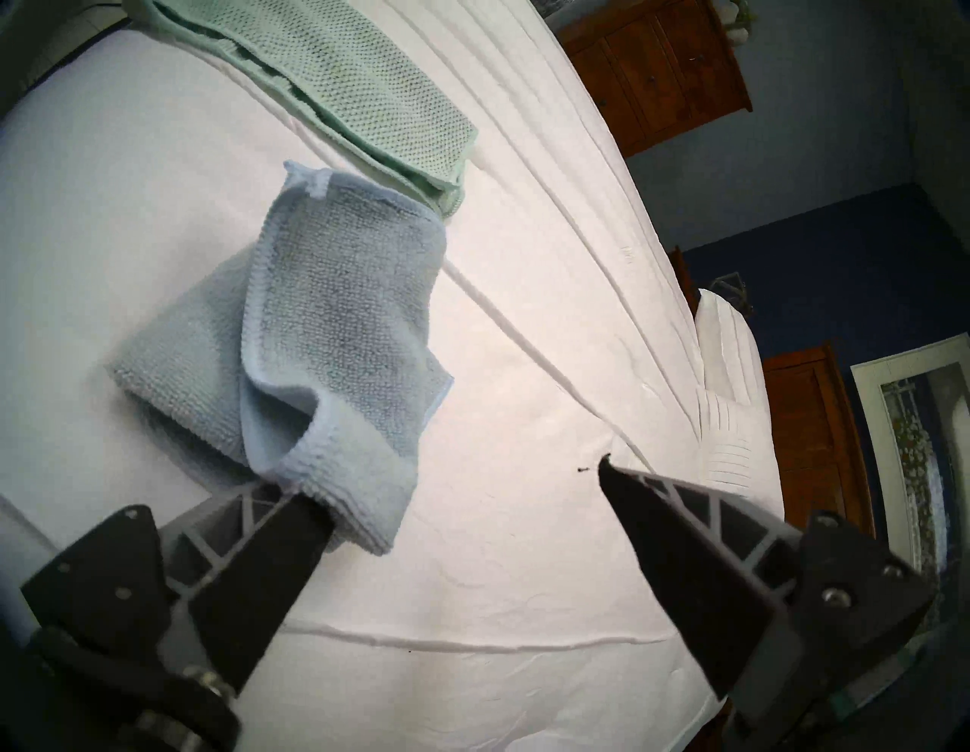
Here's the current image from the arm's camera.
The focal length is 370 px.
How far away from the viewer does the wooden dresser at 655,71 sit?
approximately 132.5 cm
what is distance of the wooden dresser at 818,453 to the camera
approximately 135.5 cm
